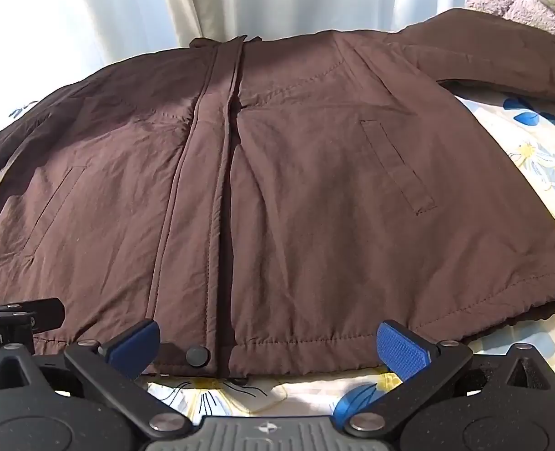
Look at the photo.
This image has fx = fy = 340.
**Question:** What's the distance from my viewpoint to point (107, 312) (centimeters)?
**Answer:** Roughly 18 cm.

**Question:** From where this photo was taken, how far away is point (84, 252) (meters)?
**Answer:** Roughly 0.23 m.

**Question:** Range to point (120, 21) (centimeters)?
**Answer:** Roughly 56 cm.

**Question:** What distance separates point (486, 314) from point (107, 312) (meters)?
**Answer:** Roughly 0.21 m.

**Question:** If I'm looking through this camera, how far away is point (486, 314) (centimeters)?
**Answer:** Roughly 14 cm.

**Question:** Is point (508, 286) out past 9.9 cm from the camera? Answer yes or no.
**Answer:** Yes.

